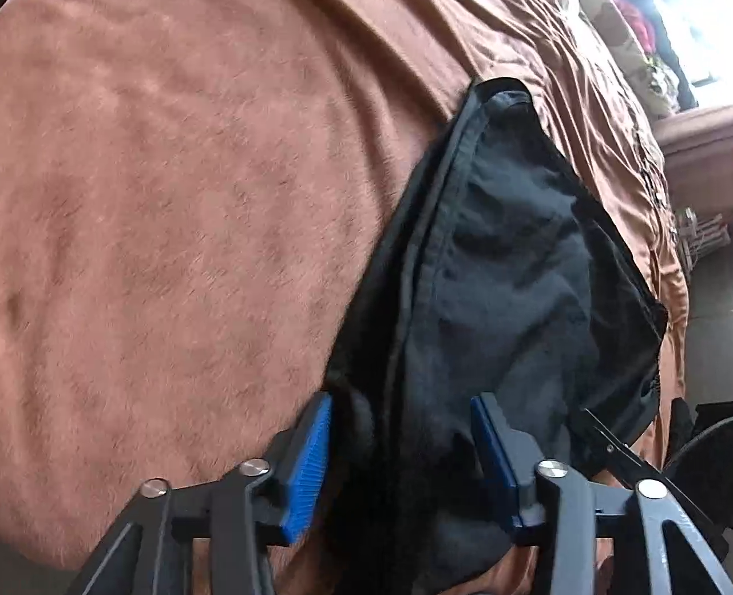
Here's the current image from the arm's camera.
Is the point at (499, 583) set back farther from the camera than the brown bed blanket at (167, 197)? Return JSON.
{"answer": true}

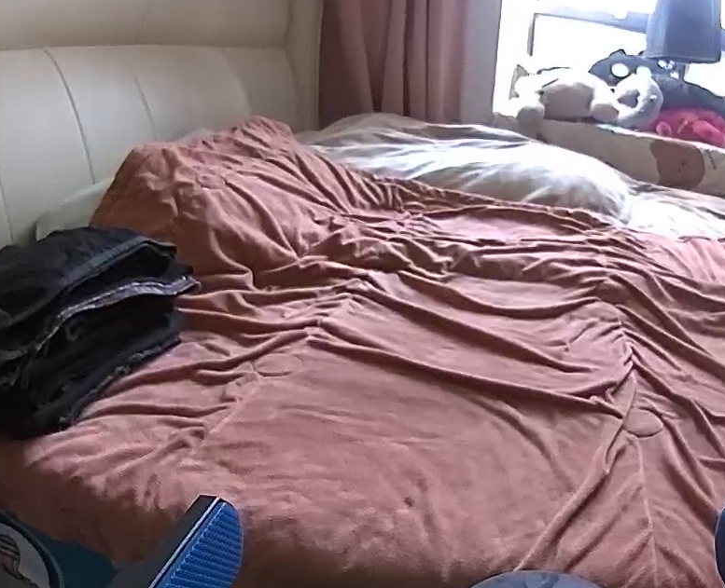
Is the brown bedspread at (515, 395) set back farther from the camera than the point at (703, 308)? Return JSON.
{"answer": false}

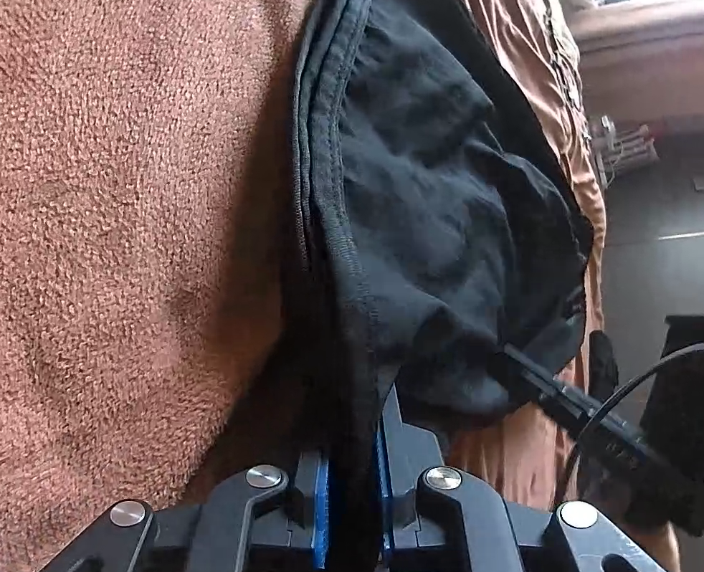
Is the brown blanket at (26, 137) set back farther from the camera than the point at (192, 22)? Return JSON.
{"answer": false}

